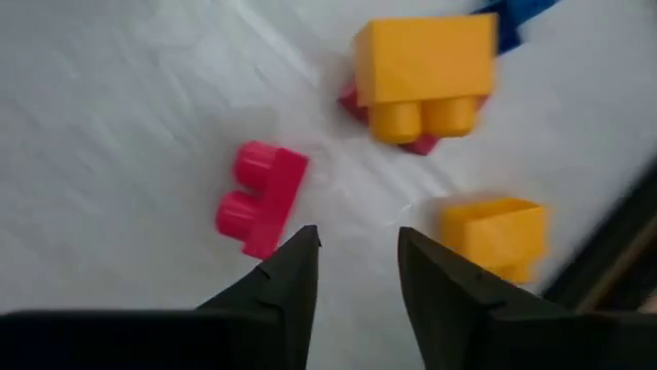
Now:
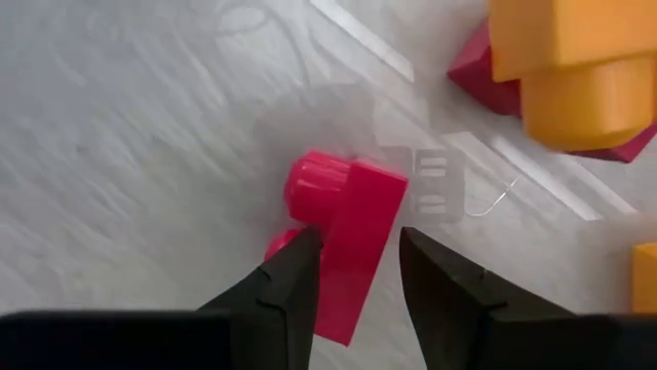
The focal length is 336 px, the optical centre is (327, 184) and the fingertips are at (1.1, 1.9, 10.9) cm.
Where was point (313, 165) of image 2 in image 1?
[253, 148]
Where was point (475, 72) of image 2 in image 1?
[351, 100]
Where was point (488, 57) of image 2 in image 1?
[355, 93]
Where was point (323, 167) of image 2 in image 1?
[260, 150]
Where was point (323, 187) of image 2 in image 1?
[259, 163]
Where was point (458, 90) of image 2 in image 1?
[344, 110]
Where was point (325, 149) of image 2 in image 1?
[260, 139]
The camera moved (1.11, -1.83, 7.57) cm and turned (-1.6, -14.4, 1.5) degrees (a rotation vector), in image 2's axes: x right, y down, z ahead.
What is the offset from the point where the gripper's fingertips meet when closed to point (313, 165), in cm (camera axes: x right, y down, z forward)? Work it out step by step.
Same point in image 1: (253, 148)
Lens distortion: small
Without the rotation = (253, 148) rotated by (1.6, 14.4, -1.5) degrees = (337, 140)
Disparity in y = 140 - 165 = -25 px
Pixels from centre = 140 - 184 = -44 px
Depth = (focal length * move down - pixels from centre * move ahead) / disparity = (336 * (-1.83) - (-44) * 7.57) / (-25) = (-614.88 - (-333.08)) / (-25) = -281.8 / (-25) = 11.3 cm
Right of the camera = (x - centre x) * depth / focal length = (313 - 327) * 11.3 / 336 = -0.5 cm
Down from the camera = (y - centre y) * depth / focal length = (165 - 184) * 11.3 / 336 = -0.6 cm
From the fingertips = (right, down, depth) - fingertips = (-0.5, -0.6, 11.3) - (1.1, 1.9, 10.9) = (-1.6, -2.5, 0.4) cm
Between the fingers? no
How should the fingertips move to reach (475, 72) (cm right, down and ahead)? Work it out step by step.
Same point in image 1: (351, 100)
Lens distortion: small
Without the rotation = (351, 100) rotated by (1.6, 14.4, -1.5) degrees = (437, 84)
Disparity in x = 437 - 475 = -38 px
Pixels from centre = 437 - 327 = 110 px
Depth = (focal length * move right - pixels from centre * move ahead) / disparity = (336 * 1.11 - 110 * 7.57) / (-38) = (372.96 - 832.7) / (-38) = -459.74 / (-38) = 12.1 cm
Right of the camera = (x - centre x) * depth / focal length = (475 - 327) * 12.1 / 336 = 5.3 cm
Down from the camera = (y - centre y) * depth / focal length = (72 - 184) * 12.1 / 336 = -4.0 cm
From the fingertips = (right, down, depth) - fingertips = (5.3, -4.0, 12.1) - (1.1, 1.9, 10.9) = (4.2, -5.9, 1.2) cm
Between the fingers? no
